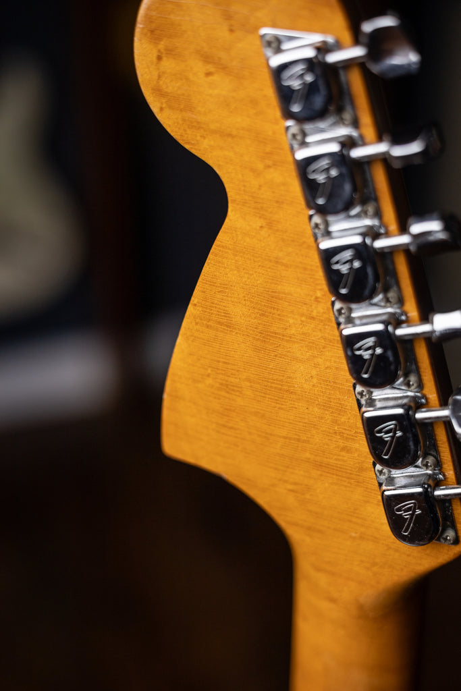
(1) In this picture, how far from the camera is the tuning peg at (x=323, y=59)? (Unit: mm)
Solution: I'd say 256mm.
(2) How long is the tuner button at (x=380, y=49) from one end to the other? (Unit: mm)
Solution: Maybe 23mm.
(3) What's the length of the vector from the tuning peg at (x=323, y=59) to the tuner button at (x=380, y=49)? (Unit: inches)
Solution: It comes to 0.6in.
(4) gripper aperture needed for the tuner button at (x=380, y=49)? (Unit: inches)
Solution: 0.6in, roughly.
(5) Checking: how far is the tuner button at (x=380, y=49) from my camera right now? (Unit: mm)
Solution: Around 247mm.
